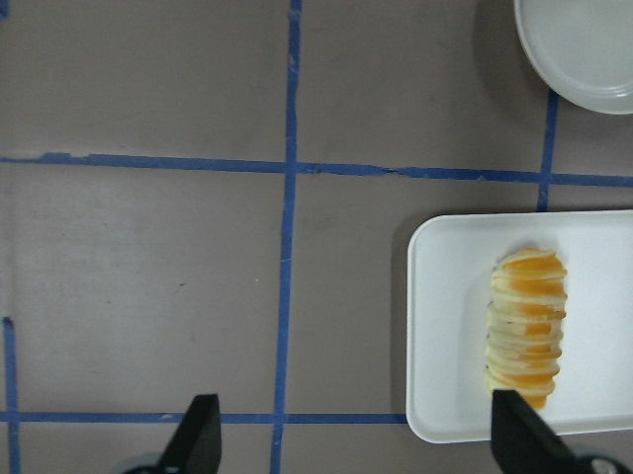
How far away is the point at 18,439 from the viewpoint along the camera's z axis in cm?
42.5

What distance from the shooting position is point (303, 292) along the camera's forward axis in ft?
1.393

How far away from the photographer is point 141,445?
0.433 meters

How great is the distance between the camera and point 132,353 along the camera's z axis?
0.421 metres

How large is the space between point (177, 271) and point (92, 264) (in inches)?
2.92

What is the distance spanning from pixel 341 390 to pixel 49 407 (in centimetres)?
27.1

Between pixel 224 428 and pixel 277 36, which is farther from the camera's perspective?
pixel 224 428

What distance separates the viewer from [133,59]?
15.26 inches

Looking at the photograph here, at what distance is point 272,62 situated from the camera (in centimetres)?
39.6

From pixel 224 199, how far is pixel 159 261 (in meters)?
0.080

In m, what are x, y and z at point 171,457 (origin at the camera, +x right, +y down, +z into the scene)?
(-0.034, 0.051, 0.105)

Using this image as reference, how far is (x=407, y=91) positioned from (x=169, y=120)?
0.687 feet

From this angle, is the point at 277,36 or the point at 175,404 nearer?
the point at 277,36

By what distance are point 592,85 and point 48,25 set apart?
1.547 feet

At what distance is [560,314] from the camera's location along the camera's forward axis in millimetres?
405

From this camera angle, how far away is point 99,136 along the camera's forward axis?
39.4 centimetres

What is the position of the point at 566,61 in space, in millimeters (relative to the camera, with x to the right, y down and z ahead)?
(218, -155, 404)

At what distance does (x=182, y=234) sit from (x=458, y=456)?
345 mm

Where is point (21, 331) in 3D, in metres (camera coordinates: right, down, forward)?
(-0.267, 0.085, 0.412)

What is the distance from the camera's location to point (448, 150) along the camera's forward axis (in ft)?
1.365

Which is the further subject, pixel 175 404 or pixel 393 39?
pixel 175 404
